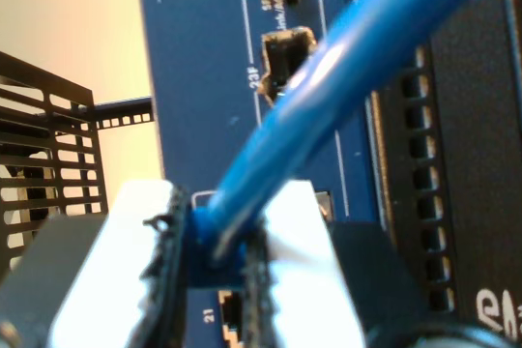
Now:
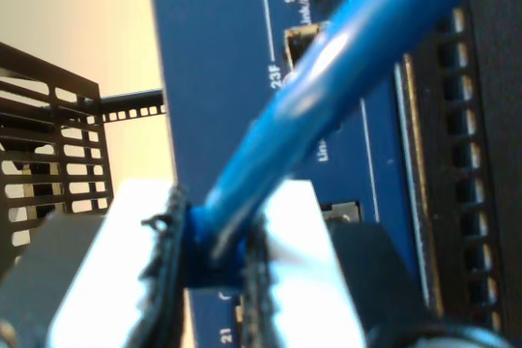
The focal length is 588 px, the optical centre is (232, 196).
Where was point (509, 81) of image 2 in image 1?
[461, 80]
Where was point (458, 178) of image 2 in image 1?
[415, 167]
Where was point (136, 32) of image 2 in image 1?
[130, 41]
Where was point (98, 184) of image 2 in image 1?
[91, 188]
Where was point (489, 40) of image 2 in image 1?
[442, 43]
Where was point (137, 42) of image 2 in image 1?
[131, 51]
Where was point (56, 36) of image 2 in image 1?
[50, 45]
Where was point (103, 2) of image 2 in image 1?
[97, 12]
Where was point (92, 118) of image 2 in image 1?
[86, 124]
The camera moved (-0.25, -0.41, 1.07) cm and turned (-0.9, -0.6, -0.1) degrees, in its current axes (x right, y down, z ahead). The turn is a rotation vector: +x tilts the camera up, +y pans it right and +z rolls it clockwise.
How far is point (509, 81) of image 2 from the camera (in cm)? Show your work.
In image 1: (461, 80)
Lens distortion: small
With the camera's turn undone = (461, 80) rotated by (0.9, 0.6, 0.1) degrees = (469, 70)
Disparity in x = 469 − 509 = -40 px
Pixels from centre = 469 − 232 = 237 px
Depth = (focal length × move right − pixels from centre × move ahead) / disparity = (588 × (-0.25) − 237 × 1.07) / (-40) = (-147 − 253.59) / (-40) = -400.59 / (-40) = 10.0 cm
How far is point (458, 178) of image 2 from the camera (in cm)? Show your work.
In image 1: (415, 167)
Lens distortion: small
With the camera's turn undone = (415, 167) rotated by (0.9, 0.6, 0.1) degrees = (422, 158)
Disparity in x = 422 − 458 = -36 px
Pixels from centre = 422 − 232 = 190 px
Depth = (focal length × move right − pixels from centre × move ahead) / disparity = (588 × (-0.25) − 190 × 1.07) / (-36) = (-147 − 203.3) / (-36) = -350.3 / (-36) = 9.7 cm
